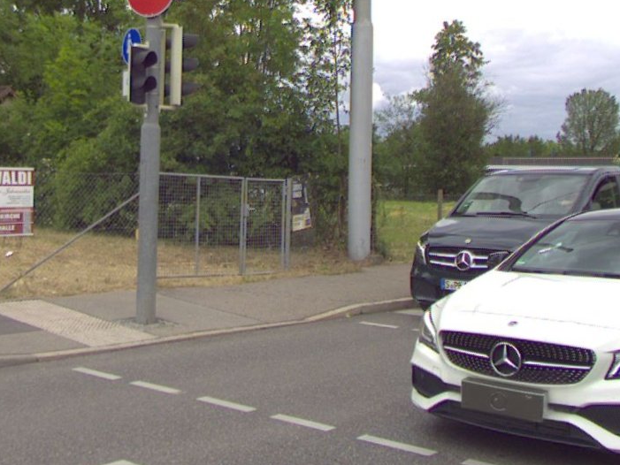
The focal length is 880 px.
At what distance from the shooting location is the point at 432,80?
73635 mm

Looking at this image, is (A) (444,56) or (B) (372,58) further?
(A) (444,56)

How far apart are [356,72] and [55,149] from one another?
782cm

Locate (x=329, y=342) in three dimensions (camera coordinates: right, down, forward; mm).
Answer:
(172, 1060, 9062)

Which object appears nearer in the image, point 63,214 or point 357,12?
point 357,12

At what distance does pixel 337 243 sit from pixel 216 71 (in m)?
3.83

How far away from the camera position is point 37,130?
2038 centimetres

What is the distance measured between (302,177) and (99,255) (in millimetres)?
3817

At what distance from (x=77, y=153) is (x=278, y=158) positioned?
4.01m

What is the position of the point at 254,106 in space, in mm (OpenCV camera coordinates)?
(-1028, -2226, 16180)

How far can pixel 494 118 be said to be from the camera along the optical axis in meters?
72.1

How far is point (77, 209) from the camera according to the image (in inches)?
747

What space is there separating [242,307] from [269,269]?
3.34 meters

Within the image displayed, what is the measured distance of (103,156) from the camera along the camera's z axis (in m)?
17.0

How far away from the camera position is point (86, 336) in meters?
8.58

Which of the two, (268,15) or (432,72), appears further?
(432,72)

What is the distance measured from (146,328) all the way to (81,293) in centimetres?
201

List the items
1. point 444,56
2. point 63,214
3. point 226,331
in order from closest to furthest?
1. point 226,331
2. point 63,214
3. point 444,56

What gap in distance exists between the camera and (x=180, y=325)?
9.46 m

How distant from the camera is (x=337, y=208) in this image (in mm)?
16611

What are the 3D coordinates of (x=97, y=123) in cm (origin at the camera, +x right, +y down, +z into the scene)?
(-489, -243, 1980)

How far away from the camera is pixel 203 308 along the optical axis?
10569 millimetres

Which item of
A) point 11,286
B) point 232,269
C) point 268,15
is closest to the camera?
point 11,286
